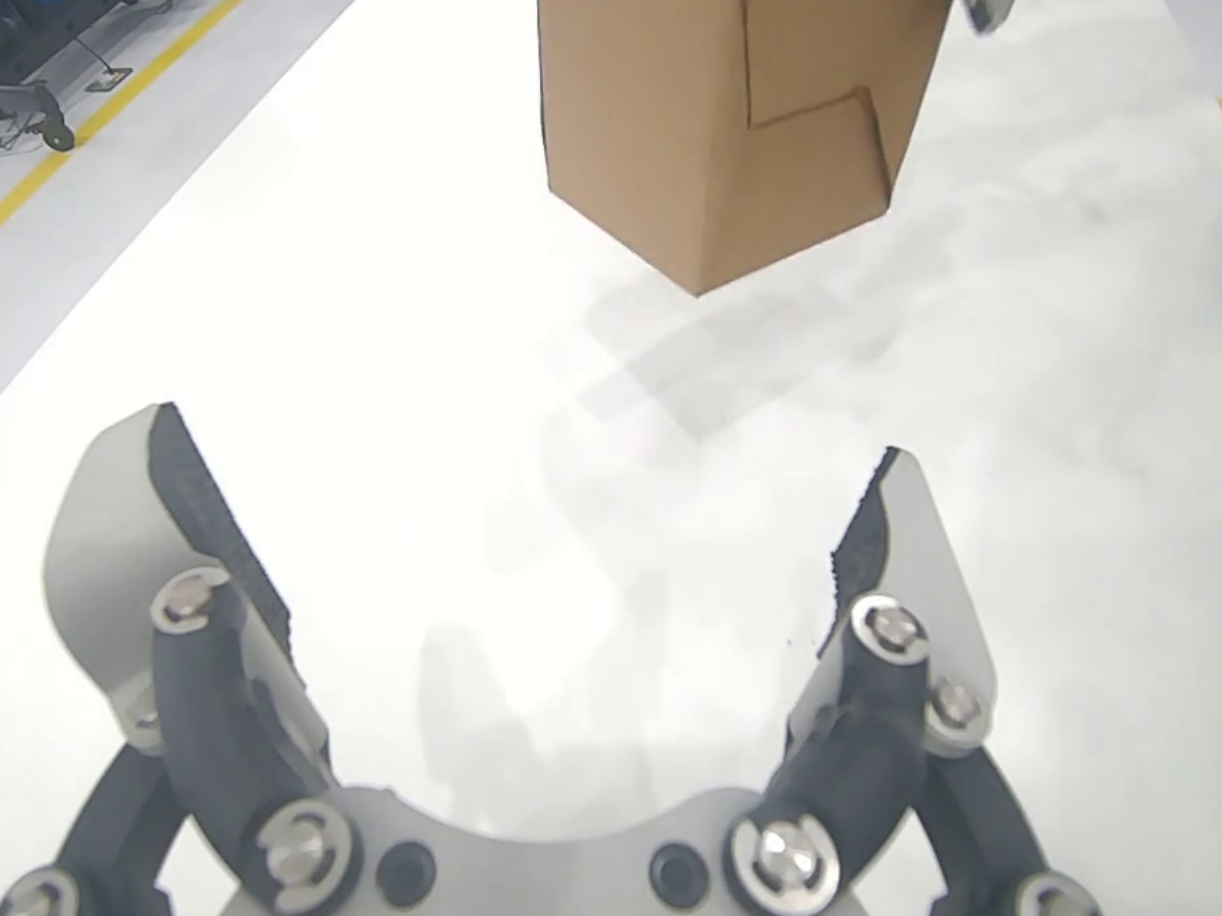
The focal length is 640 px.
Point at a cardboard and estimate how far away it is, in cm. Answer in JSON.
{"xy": [736, 62], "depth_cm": 14.1}
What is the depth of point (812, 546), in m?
0.23
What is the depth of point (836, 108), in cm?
16.3
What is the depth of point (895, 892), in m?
0.17
